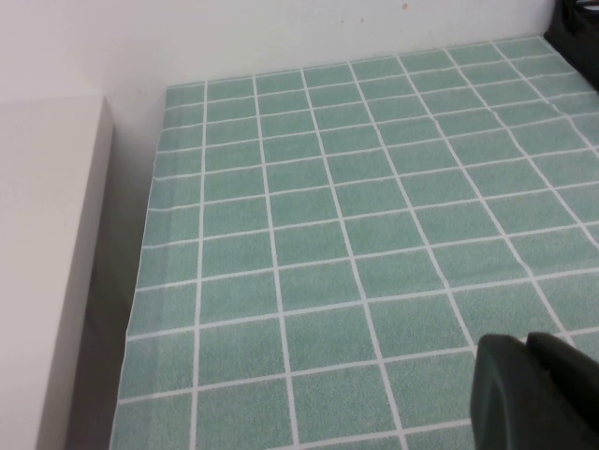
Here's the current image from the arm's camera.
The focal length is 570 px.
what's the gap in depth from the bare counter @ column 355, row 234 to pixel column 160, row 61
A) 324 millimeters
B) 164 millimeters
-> B
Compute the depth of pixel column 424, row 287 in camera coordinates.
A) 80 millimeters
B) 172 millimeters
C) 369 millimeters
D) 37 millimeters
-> C
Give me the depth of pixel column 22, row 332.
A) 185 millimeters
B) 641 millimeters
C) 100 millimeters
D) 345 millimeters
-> D
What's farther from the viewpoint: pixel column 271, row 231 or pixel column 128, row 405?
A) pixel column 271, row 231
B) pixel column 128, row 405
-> A
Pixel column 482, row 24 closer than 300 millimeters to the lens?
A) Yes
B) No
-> B
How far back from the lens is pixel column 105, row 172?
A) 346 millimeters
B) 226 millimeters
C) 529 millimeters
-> C
